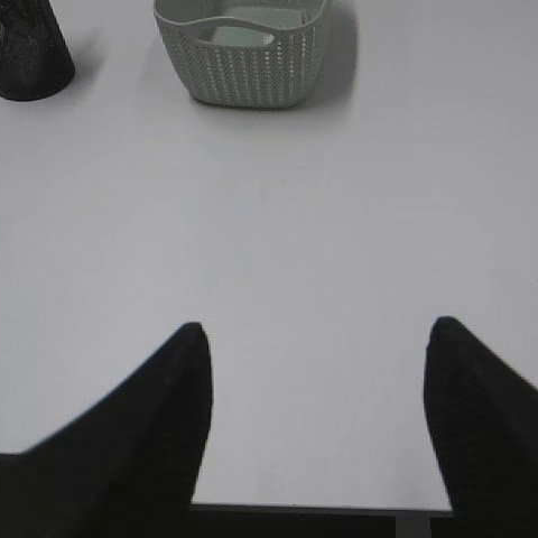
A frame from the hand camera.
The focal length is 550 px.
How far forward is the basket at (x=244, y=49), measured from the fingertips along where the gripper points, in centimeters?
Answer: 38.5 centimeters
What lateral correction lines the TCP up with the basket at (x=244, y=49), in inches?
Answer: left: 2.2 inches
